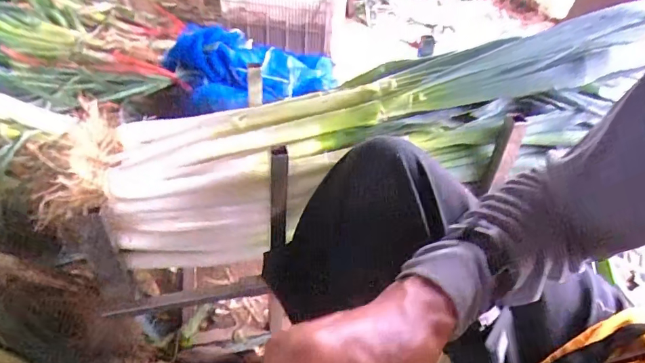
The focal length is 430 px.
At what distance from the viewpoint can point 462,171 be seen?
67.9cm

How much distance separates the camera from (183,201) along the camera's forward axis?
0.625 meters

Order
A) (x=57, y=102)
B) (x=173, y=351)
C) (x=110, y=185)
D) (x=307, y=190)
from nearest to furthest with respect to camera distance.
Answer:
1. (x=110, y=185)
2. (x=307, y=190)
3. (x=173, y=351)
4. (x=57, y=102)

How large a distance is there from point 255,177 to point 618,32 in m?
0.616

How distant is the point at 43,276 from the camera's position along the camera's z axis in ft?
2.385

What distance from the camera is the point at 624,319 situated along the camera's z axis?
407 millimetres

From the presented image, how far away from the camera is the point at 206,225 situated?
0.666m

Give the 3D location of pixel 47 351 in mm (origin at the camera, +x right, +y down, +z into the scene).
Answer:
(-425, 264, 680)

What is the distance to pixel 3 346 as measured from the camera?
0.660 m

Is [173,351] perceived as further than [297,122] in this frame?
Yes

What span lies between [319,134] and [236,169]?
140 mm

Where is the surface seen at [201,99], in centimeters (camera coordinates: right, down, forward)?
(-33.3, -22.7, 122.2)

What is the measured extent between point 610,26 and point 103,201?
79.7 cm

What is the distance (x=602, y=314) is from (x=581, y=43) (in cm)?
43.2

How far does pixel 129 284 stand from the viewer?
679 millimetres

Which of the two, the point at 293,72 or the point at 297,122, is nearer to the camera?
the point at 297,122

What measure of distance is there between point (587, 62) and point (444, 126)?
24.8 centimetres

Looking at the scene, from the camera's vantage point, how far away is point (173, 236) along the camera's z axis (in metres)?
0.662

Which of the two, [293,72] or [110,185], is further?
[293,72]

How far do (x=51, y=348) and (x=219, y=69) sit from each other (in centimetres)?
84.2

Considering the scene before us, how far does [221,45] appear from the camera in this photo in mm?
1305

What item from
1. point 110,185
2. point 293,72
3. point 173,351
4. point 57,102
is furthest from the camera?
point 293,72

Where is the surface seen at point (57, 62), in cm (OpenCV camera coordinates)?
(-73.1, -32.8, 124.6)
